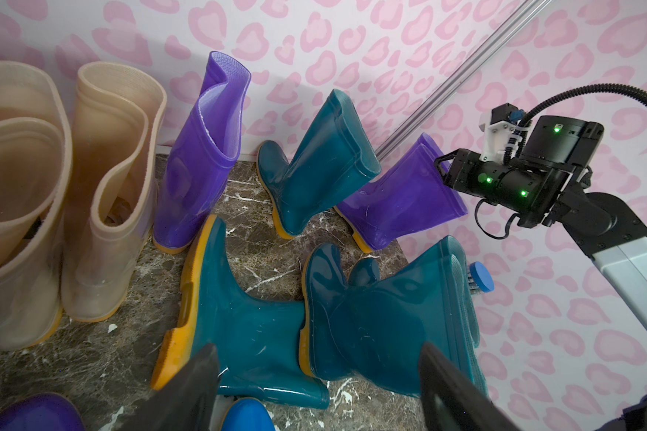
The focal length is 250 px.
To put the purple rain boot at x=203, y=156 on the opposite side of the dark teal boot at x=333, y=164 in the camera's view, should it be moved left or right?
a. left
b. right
b
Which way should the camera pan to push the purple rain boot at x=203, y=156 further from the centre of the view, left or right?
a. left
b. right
b
